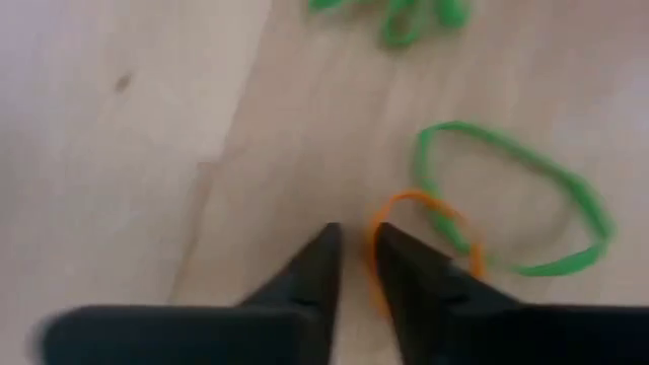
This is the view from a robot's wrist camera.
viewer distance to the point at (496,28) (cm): 11.5
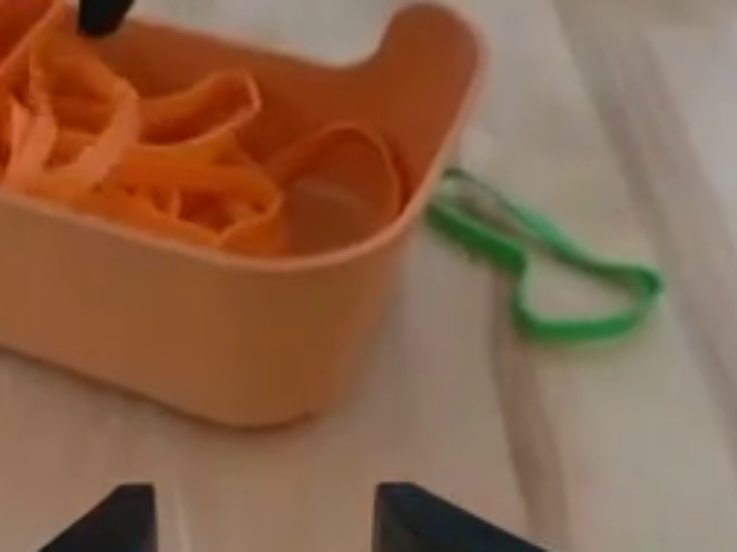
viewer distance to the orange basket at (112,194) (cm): 20.8
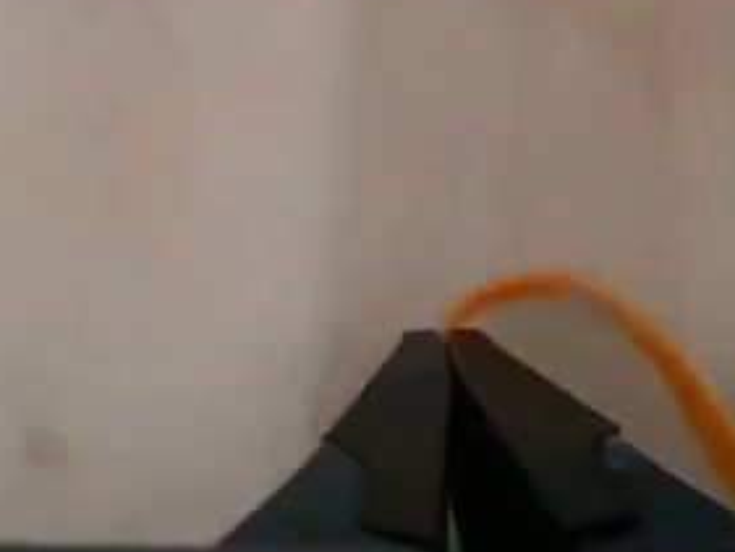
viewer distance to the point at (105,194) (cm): 12.4
